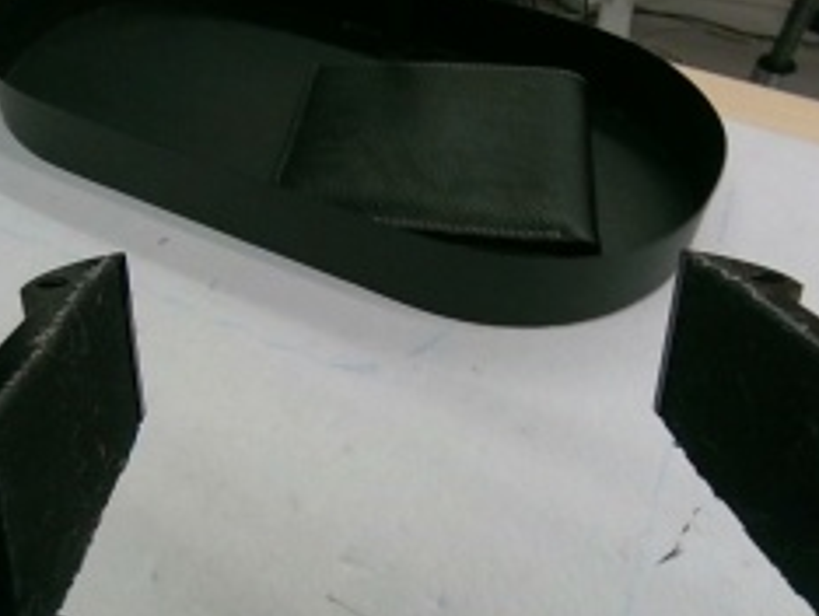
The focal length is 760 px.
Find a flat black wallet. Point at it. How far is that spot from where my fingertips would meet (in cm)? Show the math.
Where the fingertips would meet: pixel (398, 386), depth: about 11.2 cm
Flat black wallet: pixel (446, 148), depth: about 27.4 cm
Forward = object depth - fingertip depth = 27.4 - 11.2 = 16.2 cm
Right of the fingertips: about 3.0 cm
Down from the fingertips: about -7.6 cm
Total distance = sqrt(forward^2 + right^2 + down^2) = sqrt(16.2^2 + 3.0^2 + (-7.6)^2) = 18.1 cm
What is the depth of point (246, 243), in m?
0.262
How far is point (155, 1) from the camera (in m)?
0.367
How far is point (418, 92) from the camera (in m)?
0.297
